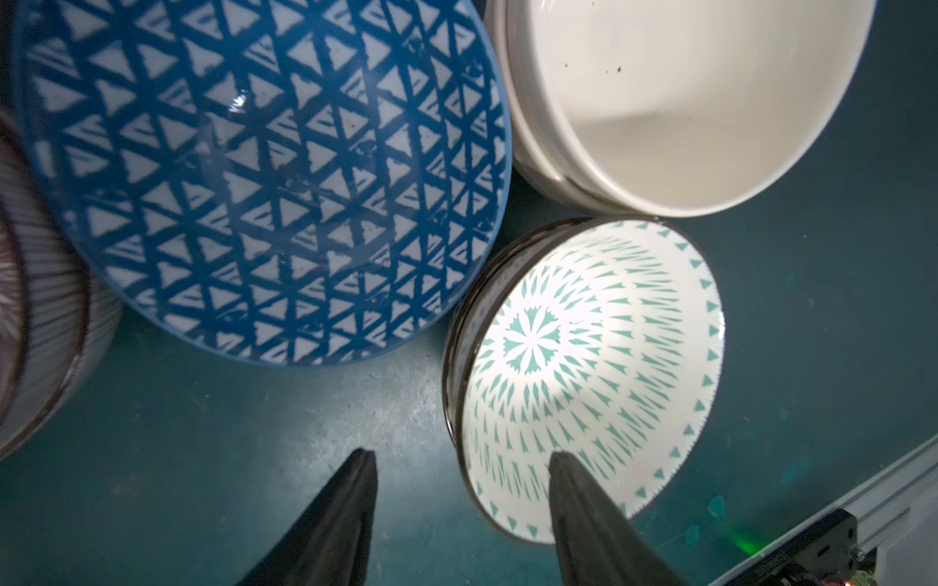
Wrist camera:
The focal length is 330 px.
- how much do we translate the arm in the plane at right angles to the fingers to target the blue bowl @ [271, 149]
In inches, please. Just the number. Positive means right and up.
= (-2.8, +2.9)
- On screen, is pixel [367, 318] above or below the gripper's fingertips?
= Above.
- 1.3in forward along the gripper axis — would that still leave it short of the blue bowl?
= Yes.
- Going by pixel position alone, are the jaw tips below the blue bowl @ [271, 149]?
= Yes.
